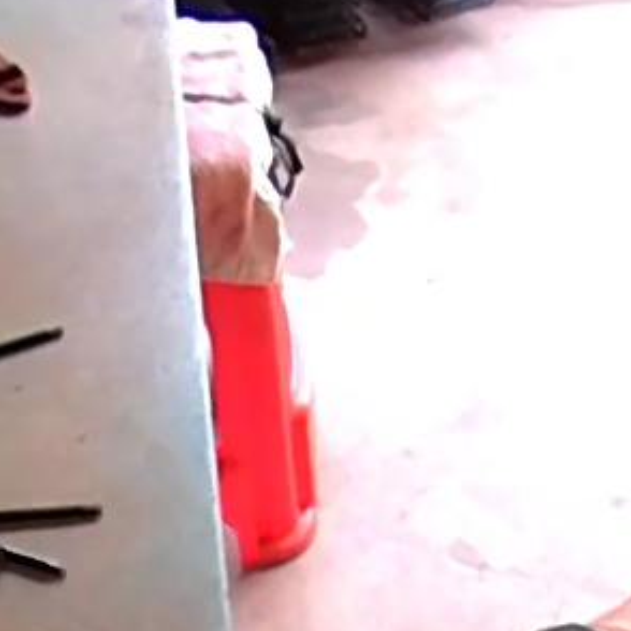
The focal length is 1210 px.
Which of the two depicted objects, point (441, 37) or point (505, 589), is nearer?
point (505, 589)

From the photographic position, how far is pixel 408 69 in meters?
1.998

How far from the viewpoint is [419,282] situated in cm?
161.9

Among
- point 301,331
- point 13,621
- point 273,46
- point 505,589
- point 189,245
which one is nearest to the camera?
point 13,621

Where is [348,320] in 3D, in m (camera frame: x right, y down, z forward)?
(0.042, 0.007, 1.544)

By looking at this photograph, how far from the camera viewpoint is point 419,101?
1833 mm

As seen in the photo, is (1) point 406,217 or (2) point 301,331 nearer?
(2) point 301,331

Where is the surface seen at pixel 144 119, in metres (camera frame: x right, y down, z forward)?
(-0.120, -0.138, 0.869)

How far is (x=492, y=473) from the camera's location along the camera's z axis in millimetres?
1361

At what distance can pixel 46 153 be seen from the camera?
2.733 ft

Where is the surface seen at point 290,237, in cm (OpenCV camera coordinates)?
(-3.2, -10.2, 160.8)

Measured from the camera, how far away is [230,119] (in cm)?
106.4

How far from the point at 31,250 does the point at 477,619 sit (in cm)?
68.2

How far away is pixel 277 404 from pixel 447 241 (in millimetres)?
582

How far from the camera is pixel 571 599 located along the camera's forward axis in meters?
1.239

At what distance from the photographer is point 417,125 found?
1.800 m

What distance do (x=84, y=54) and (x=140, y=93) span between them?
6.9 centimetres

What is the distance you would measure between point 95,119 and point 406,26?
1.186m

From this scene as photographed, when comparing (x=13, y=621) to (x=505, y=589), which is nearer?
(x=13, y=621)

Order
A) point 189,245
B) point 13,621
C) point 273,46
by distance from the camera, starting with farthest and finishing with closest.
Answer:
point 273,46 → point 189,245 → point 13,621

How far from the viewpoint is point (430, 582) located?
125.0 cm

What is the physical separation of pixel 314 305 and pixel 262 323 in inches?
17.04
